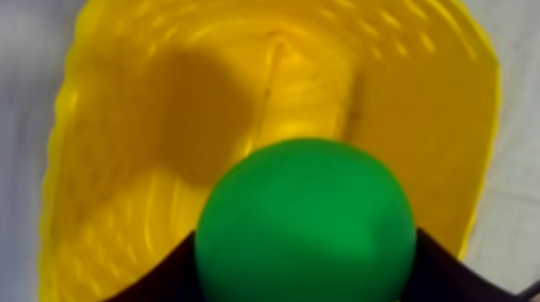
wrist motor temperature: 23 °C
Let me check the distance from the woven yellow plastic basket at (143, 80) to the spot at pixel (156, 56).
16 millimeters or so.
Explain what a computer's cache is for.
A cache keeps frequently used data close at hand so it can be accessed faster.
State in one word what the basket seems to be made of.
Plastic
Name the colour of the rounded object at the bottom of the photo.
The rounded object is green.
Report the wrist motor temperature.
23 °C
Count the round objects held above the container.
There is one round object.
